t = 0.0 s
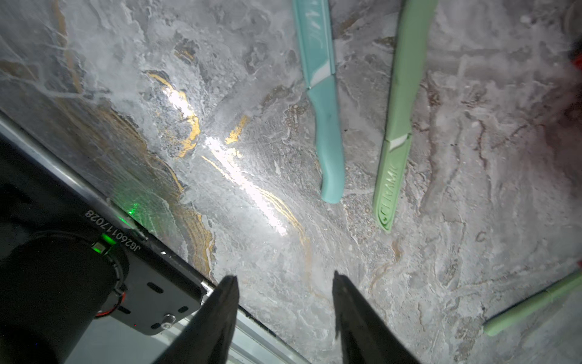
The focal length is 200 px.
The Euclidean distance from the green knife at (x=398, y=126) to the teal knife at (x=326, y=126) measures 52 mm.
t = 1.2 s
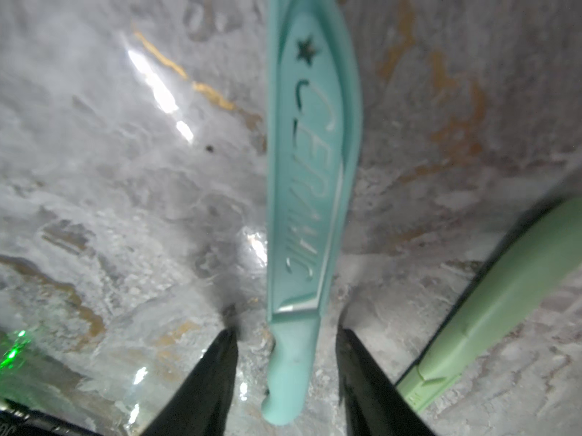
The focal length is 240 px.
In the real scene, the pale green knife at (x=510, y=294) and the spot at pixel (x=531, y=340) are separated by 62 mm, point to point.
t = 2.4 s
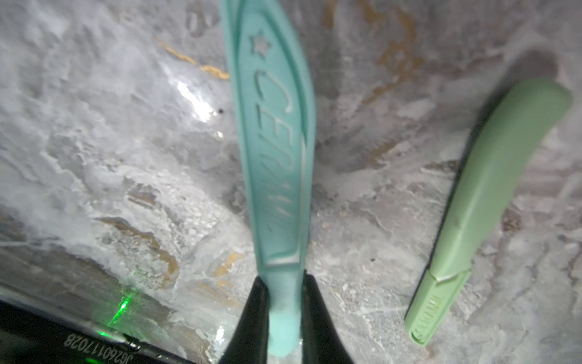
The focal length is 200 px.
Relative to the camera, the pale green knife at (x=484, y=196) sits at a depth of 76 mm.
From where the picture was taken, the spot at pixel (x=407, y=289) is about 122 mm away.
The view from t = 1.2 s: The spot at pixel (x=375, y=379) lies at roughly 69 mm from the camera.
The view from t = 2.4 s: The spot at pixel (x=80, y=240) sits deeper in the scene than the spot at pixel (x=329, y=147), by 22 mm.
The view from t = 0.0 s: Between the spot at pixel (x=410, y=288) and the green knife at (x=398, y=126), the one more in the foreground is the green knife at (x=398, y=126).
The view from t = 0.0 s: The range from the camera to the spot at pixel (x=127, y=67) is 120 mm.
